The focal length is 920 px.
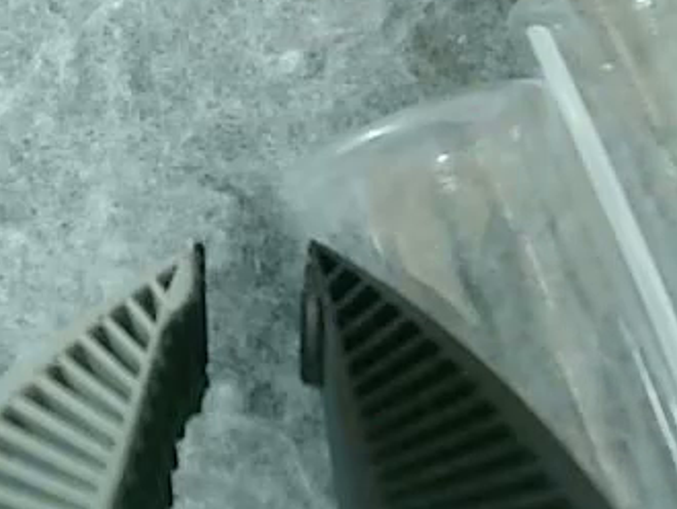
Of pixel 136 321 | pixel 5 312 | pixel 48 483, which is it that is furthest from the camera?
pixel 5 312

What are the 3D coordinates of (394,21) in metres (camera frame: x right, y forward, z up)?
(0.011, 0.177, 0.045)

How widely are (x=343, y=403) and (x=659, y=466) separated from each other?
77mm

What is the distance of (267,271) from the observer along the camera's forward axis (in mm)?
168

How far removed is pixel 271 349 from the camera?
16.6 centimetres

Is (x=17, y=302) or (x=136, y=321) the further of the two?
(x=17, y=302)

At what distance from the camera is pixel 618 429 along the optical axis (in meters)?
0.164

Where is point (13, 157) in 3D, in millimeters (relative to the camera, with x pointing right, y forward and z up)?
(-61, 170, 18)

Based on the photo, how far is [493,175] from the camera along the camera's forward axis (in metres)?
0.171

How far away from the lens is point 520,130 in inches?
6.80

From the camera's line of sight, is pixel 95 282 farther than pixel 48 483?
Yes

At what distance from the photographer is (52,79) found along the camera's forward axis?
0.565ft

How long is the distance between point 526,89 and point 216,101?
0.192 feet

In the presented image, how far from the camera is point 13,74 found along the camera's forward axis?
17.2 cm

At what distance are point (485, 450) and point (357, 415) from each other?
1.5 cm

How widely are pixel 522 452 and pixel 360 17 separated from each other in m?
0.103

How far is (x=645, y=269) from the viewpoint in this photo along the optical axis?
16.7cm

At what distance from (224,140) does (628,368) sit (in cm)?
8.2

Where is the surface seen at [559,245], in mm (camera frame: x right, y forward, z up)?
(40, 169, 2)

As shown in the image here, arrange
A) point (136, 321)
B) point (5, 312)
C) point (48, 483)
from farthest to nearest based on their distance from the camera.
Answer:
point (5, 312) > point (136, 321) > point (48, 483)

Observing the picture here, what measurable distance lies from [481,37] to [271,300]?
0.065 m

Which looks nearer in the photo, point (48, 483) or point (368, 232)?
point (48, 483)

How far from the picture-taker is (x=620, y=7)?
0.579ft
